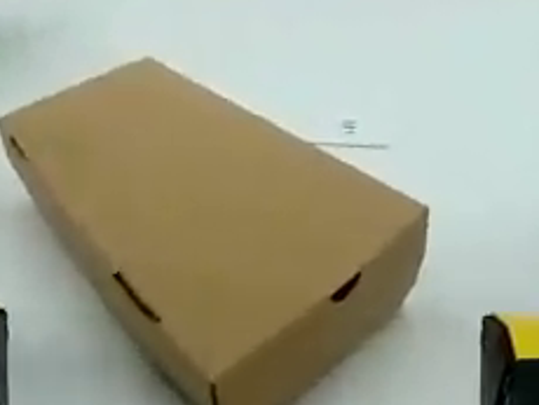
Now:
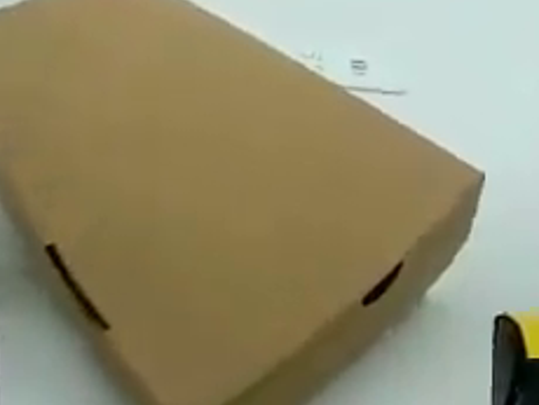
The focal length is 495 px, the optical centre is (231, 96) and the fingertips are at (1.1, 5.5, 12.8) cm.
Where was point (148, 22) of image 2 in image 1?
[166, 104]
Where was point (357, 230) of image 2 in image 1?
[326, 252]
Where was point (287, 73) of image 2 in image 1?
[269, 136]
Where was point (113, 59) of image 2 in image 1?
[144, 139]
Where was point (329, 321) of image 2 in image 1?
[311, 307]
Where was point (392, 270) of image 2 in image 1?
[352, 277]
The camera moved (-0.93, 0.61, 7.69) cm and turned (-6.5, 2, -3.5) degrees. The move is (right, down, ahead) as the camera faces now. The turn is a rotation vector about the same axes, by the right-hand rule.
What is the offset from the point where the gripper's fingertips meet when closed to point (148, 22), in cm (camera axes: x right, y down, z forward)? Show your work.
In image 1: (166, 104)
Lens distortion: too large to triangulate
Estimated depth ≈ 28.9 cm
Right of the camera = (x - centre x) · depth / focal length = (148 - 231) · 28.9 / 495 = -4.8 cm
Down from the camera = (y - centre y) · depth / focal length = (22 - 96) · 28.9 / 495 = -4.3 cm
From the fingertips = (right, down, depth) - fingertips = (-4.8, -4.3, 28.9) - (1.1, 5.5, 12.8) = (-5.9, -9.8, 16.1) cm
Would closing now pinch that exact spot? no
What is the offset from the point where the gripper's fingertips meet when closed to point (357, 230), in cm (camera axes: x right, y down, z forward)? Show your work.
In image 1: (326, 252)
Lens distortion: small
Without the rotation = (326, 252) rotated by (6.5, -2, 3.5) degrees = (298, 196)
Parallax in x = 298 - 357 = -59 px
Pixels from centre = 298 - 231 = 67 px
Depth = (focal length · move right - pixels from centre · move ahead) / parallax = (495 · (-0.93) - 67 · 7.69) / (-59) = (-460.35 - 515.23) / (-59) = -975.58 / (-59) = 16.5 cm
Right of the camera ≈ 4.4 cm
Down from the camera ≈ 4.7 cm
From the fingertips = (right, down, depth) - fingertips = (4.4, 4.7, 16.5) - (1.1, 5.5, 12.8) = (3.3, -0.8, 3.7) cm
Would closing now pinch that exact spot? no
